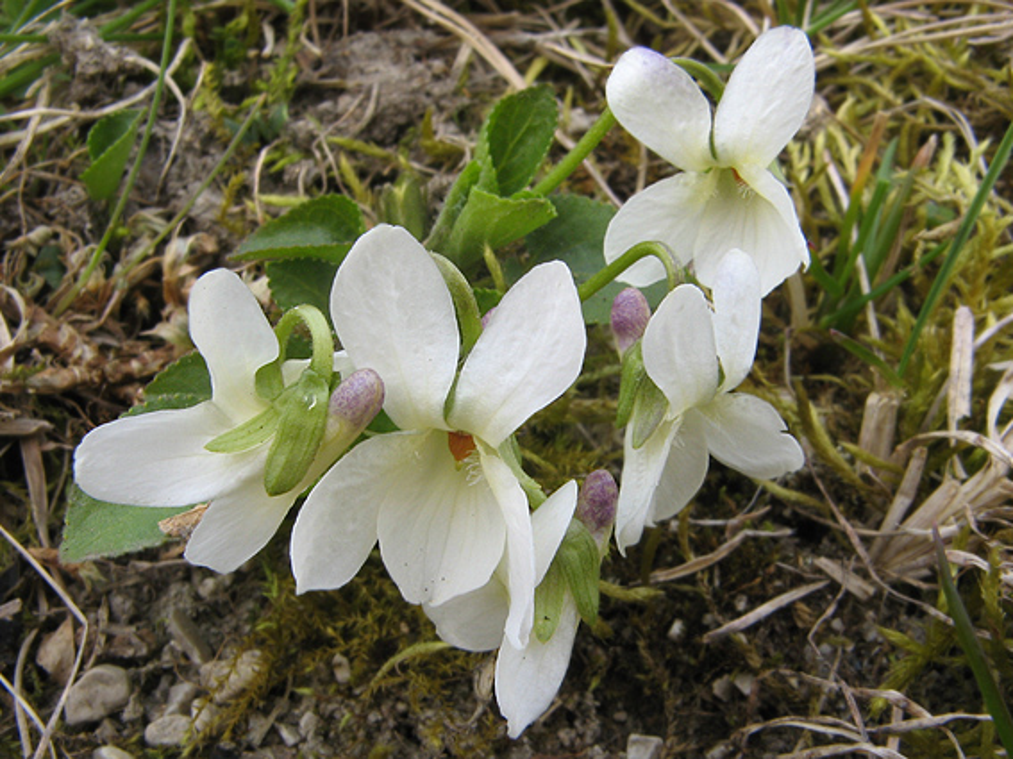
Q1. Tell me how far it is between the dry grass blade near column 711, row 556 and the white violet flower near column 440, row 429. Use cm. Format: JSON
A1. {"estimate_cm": 2.5}

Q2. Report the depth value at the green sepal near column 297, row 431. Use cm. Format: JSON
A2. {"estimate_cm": 6.7}

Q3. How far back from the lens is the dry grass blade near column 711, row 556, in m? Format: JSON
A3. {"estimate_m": 0.087}

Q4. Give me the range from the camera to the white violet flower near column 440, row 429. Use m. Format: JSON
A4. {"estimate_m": 0.071}

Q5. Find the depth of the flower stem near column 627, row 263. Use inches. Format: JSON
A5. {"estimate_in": 3.2}

